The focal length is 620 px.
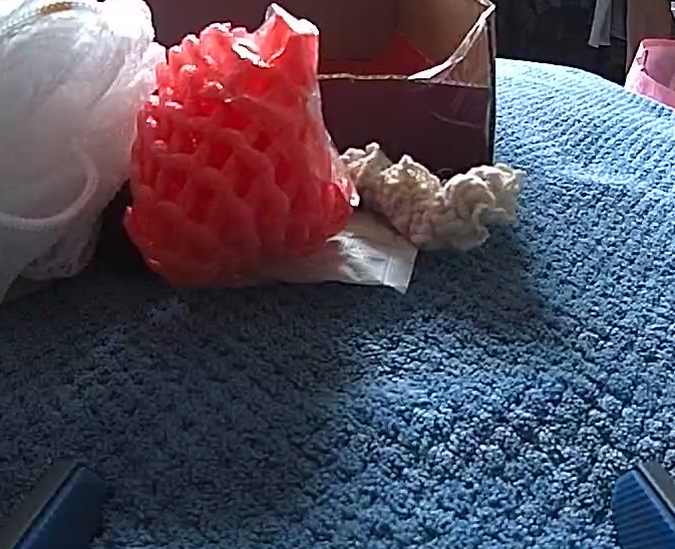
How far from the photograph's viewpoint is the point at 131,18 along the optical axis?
14.5 centimetres

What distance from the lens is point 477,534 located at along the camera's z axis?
97 millimetres

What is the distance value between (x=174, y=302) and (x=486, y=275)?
89 millimetres

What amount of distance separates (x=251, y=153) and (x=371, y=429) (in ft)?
0.215

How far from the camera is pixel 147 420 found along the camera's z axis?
122mm

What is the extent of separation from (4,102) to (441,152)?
0.533ft

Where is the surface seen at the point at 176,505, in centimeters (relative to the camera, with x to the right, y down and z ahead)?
(-2.9, 4.1, 10.3)

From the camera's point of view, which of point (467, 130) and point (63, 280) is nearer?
point (63, 280)

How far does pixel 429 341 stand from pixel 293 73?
7.5 centimetres

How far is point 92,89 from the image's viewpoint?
136 millimetres

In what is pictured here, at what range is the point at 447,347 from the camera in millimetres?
146

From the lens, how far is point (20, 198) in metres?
0.133

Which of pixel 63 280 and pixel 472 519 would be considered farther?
pixel 63 280

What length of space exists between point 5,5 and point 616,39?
1.204m

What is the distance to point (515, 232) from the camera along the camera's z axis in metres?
0.204

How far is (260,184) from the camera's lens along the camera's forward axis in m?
0.137

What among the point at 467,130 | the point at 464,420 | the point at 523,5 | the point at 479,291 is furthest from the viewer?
the point at 523,5

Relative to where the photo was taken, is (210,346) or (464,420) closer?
(464,420)

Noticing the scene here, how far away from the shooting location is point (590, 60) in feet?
3.691

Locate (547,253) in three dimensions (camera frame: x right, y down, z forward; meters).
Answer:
(0.068, -0.007, 0.192)

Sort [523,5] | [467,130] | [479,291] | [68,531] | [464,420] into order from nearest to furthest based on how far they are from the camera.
[68,531], [464,420], [479,291], [467,130], [523,5]

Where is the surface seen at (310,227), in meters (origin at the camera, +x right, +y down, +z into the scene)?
(-0.006, -0.011, 0.147)

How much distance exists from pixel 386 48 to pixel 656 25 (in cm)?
85.1
